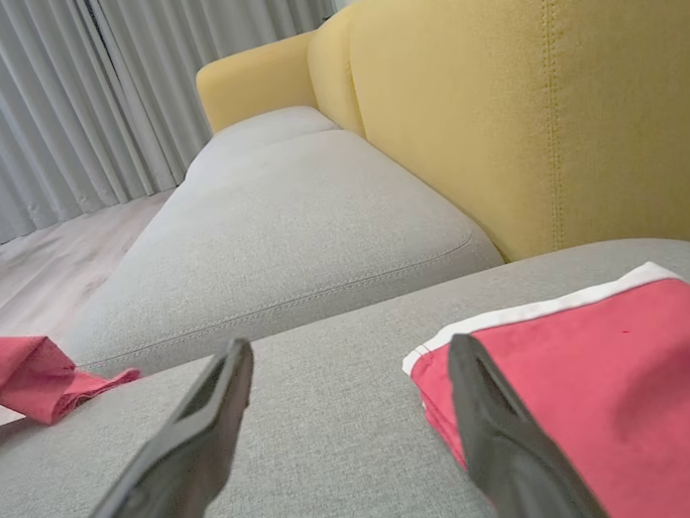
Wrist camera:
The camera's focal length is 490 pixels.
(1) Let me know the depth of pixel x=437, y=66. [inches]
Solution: Approximately 27.5 inches.
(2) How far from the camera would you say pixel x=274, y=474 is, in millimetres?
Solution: Estimated at 233 millimetres.
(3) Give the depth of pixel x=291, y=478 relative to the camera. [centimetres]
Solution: About 22.8 centimetres.
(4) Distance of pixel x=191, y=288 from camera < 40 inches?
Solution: Yes
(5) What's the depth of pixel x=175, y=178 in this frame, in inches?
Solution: It's 138.5 inches away.
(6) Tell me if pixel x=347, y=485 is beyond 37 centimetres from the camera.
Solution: No
